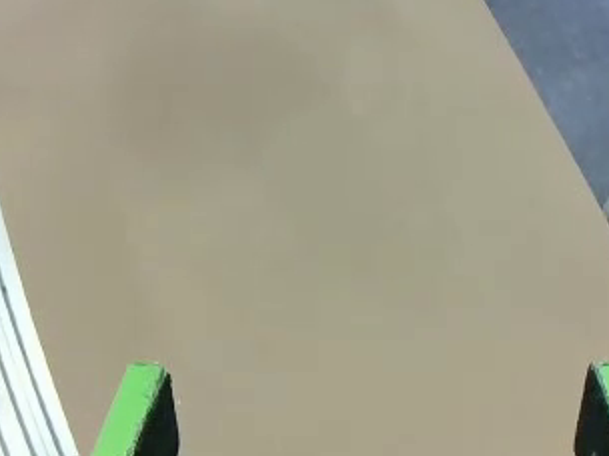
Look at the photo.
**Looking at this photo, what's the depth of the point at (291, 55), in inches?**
Approximately 30.5 in.

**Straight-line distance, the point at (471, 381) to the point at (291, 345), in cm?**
About 17.8 cm.

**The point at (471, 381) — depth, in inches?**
Roughly 26.9 in.

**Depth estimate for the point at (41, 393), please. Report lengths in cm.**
Around 76.3 cm.

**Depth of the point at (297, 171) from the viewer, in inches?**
The point at (297, 171) sits about 28.8 in away.

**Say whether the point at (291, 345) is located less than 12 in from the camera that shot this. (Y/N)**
N

